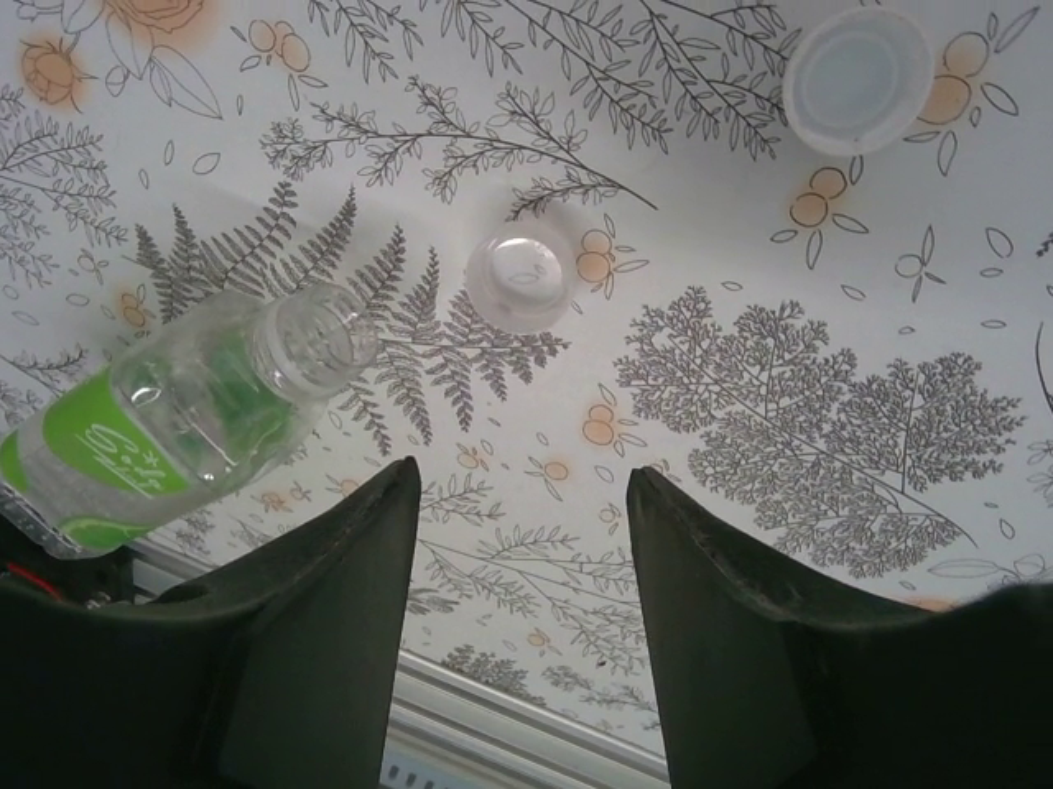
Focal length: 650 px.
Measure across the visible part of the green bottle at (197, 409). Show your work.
Real size ≈ 15.1 cm
Endpoints: (18, 526), (362, 303)
Size in pixels = sqrt((362 - 18)^2 + (526 - 303)^2) = 410 px
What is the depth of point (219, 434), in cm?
20.9
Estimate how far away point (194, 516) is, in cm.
30.2
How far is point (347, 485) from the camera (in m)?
0.268
